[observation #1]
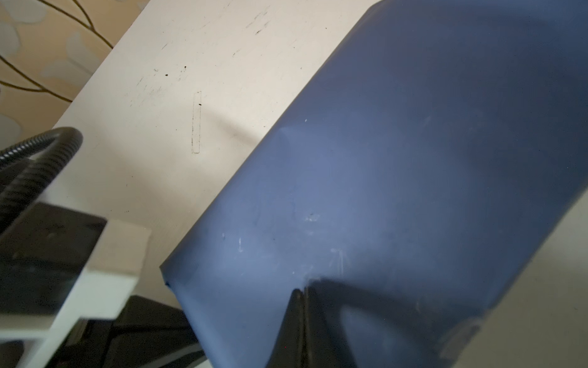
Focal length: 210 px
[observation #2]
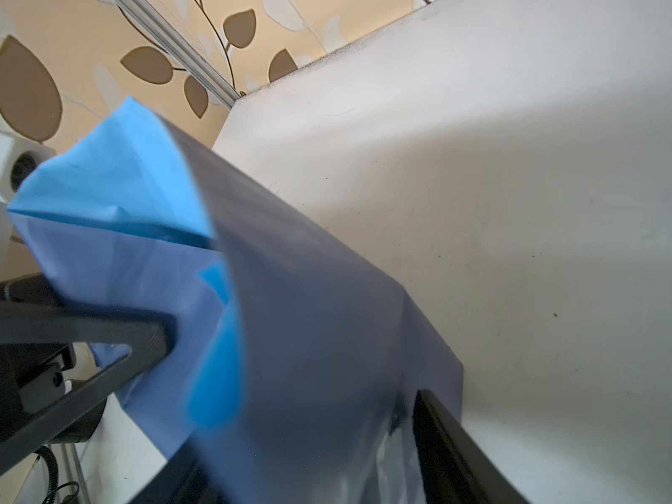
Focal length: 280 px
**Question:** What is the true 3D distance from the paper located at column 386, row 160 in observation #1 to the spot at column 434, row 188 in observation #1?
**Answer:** 0.9in.

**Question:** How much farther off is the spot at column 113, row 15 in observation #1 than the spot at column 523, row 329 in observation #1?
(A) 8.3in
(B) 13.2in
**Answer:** B

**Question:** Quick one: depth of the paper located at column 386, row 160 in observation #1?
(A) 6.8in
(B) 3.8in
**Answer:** B

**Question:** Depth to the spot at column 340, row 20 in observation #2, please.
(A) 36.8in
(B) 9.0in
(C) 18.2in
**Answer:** C

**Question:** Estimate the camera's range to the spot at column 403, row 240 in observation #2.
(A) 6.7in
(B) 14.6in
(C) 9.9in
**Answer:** C

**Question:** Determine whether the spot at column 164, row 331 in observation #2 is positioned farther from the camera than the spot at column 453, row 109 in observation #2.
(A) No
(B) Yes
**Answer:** A

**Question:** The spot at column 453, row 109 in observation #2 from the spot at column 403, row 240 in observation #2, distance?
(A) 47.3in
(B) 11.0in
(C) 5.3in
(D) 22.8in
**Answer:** C

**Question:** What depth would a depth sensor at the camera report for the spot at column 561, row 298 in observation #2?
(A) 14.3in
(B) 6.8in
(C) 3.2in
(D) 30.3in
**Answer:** B

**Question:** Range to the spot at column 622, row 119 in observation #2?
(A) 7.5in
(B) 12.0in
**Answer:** A

